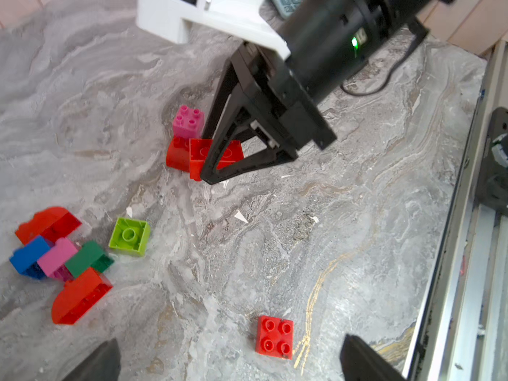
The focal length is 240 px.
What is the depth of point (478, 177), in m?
0.34
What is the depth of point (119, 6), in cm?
43.3
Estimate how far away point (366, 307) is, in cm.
26.3
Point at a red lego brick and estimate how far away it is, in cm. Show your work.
Pixel: (274, 335)
Opposite edges: (257, 335), (293, 339)
Apparent size = √((293 - 257)² + (339 - 335)²) = 36 px
Actual size ≈ 3.4 cm
Distance from the camera = focal length · actual size / apparent size = 240 · 3.4 / 36 = 22.7 cm
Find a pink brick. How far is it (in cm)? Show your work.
Pixel: (190, 118)
Opposite edges: (184, 137), (192, 108)
Apparent size = √((192 - 184)² + (137 - 108)²) = 30 px
Actual size ≈ 3.7 cm
Distance from the camera = focal length · actual size / apparent size = 240 · 3.7 / 30 = 29.6 cm
